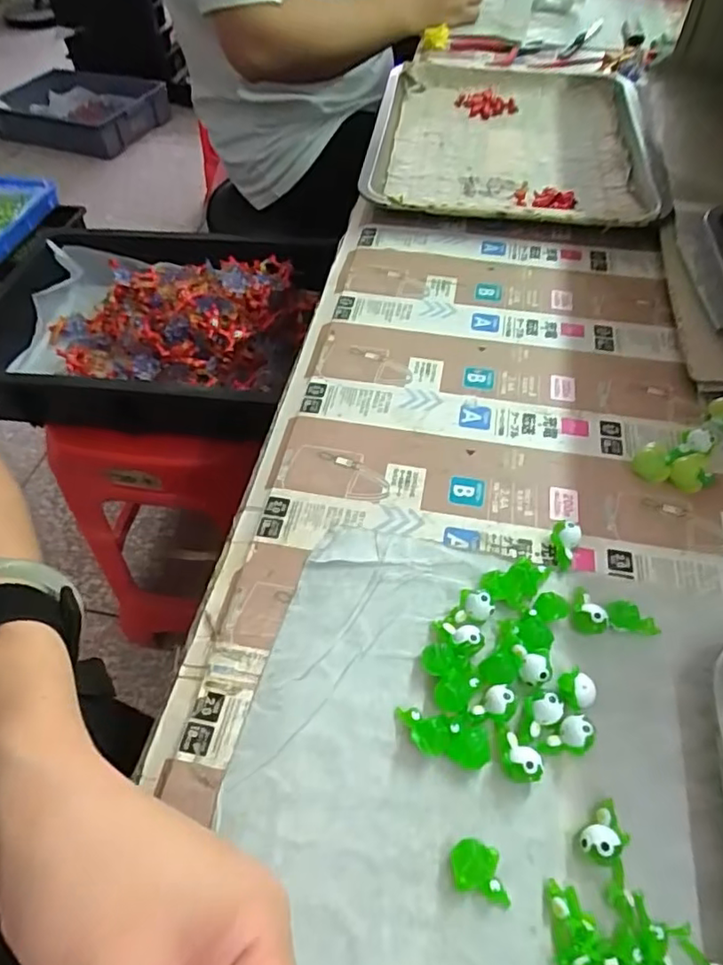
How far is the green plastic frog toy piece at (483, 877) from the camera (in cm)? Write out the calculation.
Edge pixels: (458, 841), (507, 908)
Actual size: about 3.2 cm
Size in pixels = sqrt((507 - 458)^2 + (908 - 841)^2) = 83 px
Focal length: about 600 px
Distance from the camera = focal length * actual size / size in pixels = 600 * 3.2 / 83 = 23.1 cm
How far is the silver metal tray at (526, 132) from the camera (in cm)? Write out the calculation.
Edge pixels: (363, 165), (660, 194)
Actual size: about 28.7 cm
Size in pixels = sqrt((660 - 363)^2 + (194 - 165)^2) = 298 px
Distance from the camera = focal length * actual size / size in pixels = 600 * 28.7 / 298 = 57.8 cm
